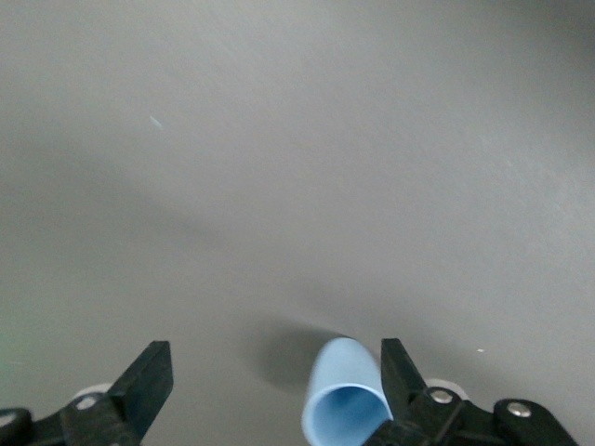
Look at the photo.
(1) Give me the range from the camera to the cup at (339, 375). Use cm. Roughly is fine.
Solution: Around 31 centimetres.
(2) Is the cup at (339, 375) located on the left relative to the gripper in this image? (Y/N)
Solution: N
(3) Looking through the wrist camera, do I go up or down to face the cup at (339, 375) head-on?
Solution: Shift down, then it points at the cup at (339, 375).
